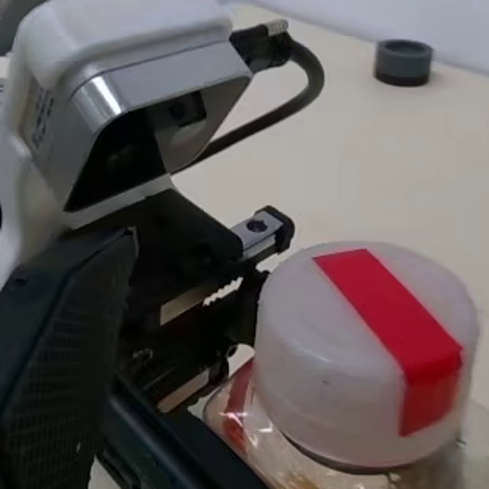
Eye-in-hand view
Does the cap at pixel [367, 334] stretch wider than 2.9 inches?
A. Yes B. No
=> B
